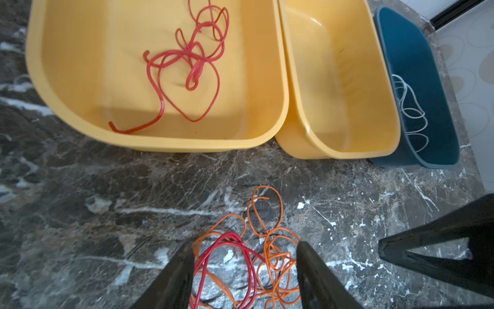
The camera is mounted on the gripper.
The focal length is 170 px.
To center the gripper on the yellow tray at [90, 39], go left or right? Looks like left.
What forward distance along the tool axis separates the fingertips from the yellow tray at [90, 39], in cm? Roughly 10.0cm ahead of the tips.
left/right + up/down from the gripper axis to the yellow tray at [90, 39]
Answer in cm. It's 12.0cm to the left and 10.2cm up in the gripper's frame.
